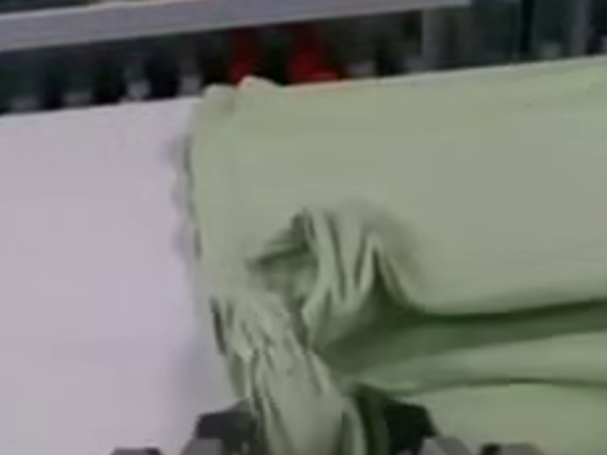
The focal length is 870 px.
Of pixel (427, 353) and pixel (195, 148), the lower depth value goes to pixel (427, 353).
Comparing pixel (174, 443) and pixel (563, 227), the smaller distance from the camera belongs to pixel (174, 443).
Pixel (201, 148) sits 39.2 centimetres from the camera.
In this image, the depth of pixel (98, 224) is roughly 35.3 centimetres.
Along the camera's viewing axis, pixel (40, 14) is 91.4 centimetres out.
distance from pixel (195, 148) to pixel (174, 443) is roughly 16.6 centimetres
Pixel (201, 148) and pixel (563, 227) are 16.1 centimetres apart.
